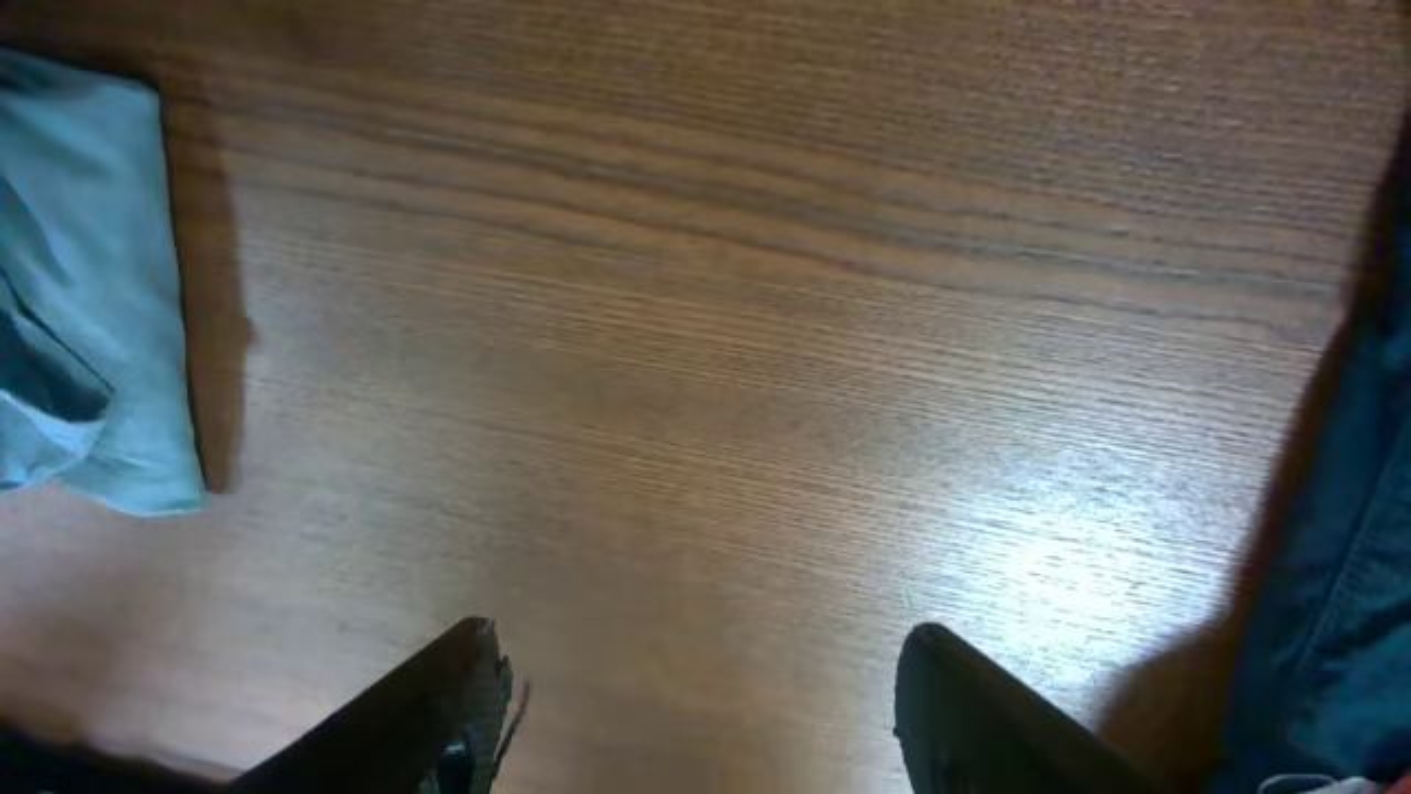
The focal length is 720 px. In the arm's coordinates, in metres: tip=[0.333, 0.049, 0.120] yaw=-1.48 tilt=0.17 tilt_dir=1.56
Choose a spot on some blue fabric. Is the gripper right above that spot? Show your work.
Blue fabric: at (95, 415)
Spot straight below the gripper: (775, 338)
Gap right in the picture ≈ -0.221 m
Gap up in the picture ≈ -0.032 m
Picture right, in the arm's axes = (cos(yaw), sin(yaw)) = (cos(-1.48), sin(-1.48)) = (0.091, -0.996)
Picture up, in the arm's axes = (-sin(yaw), cos(yaw)) = (0.996, 0.091)
Move = gap right · picture right + gap up · picture up = -0.221 · (0.091, -0.996) + (-0.032) · (0.996, 0.091) = (-0.052, 0.217) m
New position = tip + move = (0.333, 0.049) + (-0.052, 0.217) = (0.281, 0.266) m
Length of the move = √((-0.052)² + 0.217²) = 0.223 m
Lined up (within 0.02 m)? 0.223 ≥ 0.02, so no
